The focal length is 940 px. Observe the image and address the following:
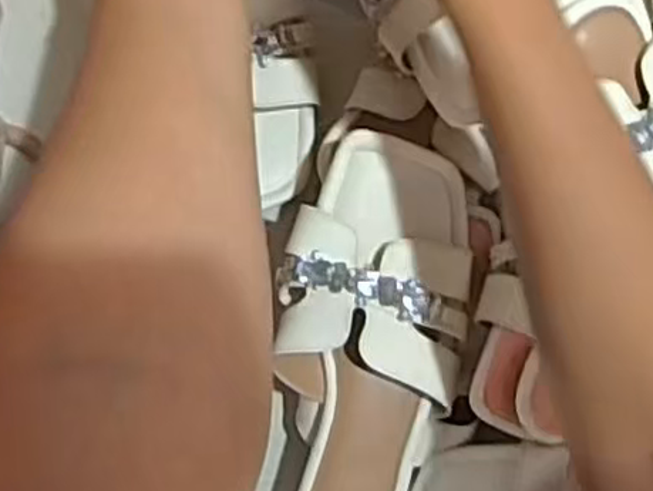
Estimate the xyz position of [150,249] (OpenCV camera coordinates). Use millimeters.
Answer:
(-46, 1, 247)

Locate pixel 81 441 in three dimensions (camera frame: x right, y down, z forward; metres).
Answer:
(-0.053, 0.043, 0.206)

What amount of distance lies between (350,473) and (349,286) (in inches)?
4.03

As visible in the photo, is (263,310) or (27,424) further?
(263,310)

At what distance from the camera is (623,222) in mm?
348

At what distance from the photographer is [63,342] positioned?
22.1cm

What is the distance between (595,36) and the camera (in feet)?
1.457

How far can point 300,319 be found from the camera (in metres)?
0.462

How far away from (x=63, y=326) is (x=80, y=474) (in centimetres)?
3.9

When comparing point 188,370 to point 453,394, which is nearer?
point 188,370

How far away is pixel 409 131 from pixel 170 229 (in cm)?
26.8

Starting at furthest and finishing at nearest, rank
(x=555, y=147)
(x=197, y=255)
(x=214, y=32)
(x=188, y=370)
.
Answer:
(x=555, y=147), (x=214, y=32), (x=197, y=255), (x=188, y=370)

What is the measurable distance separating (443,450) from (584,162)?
0.212 m

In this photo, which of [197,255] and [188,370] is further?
[197,255]

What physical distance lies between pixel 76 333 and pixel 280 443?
331 mm

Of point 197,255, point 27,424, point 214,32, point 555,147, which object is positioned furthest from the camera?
point 555,147

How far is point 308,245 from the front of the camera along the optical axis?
1.538 feet

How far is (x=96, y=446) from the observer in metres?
0.206

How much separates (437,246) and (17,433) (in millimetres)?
309

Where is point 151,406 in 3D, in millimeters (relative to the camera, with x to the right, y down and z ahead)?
(-40, 37, 218)

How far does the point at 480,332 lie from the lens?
1.579 ft

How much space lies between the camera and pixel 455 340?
487 mm

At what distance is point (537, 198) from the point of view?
1.168 feet
